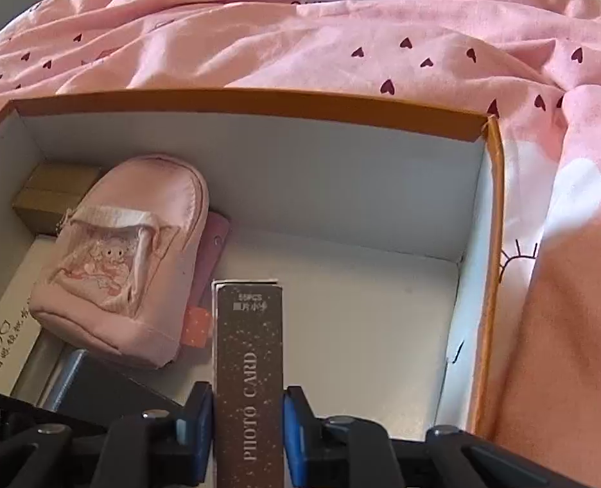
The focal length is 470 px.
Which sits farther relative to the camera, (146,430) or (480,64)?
(480,64)

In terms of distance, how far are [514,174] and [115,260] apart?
250 mm

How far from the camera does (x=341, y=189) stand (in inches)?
10.43

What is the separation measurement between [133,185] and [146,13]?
0.357 metres

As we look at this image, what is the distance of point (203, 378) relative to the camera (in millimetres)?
263

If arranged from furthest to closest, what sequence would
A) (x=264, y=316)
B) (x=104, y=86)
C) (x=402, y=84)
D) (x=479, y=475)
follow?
(x=104, y=86) > (x=402, y=84) > (x=264, y=316) > (x=479, y=475)

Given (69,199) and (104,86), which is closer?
(69,199)

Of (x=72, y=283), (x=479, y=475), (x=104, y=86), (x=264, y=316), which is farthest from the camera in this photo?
(x=104, y=86)

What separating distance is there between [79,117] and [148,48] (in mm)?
179

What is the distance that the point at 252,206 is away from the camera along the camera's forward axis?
0.299 meters

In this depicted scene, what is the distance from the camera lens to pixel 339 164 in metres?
0.250

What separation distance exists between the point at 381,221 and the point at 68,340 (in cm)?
18.8

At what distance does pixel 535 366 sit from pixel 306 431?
0.138 m

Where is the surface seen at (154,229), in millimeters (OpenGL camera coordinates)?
(-75, 8, -240)

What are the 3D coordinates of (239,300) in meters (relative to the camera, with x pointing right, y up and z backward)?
(-0.018, -0.017, -0.144)

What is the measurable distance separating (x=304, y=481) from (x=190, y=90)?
0.202 m

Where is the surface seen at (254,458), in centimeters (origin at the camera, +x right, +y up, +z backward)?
(-1.2, -6.0, -12.6)

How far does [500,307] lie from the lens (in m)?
0.258

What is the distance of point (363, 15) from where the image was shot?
1.517 ft

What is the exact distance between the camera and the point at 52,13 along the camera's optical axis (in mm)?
560

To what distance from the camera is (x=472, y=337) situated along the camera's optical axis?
0.174m

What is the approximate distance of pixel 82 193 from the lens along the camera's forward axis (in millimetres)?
285

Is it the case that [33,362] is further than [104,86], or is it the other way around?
[104,86]
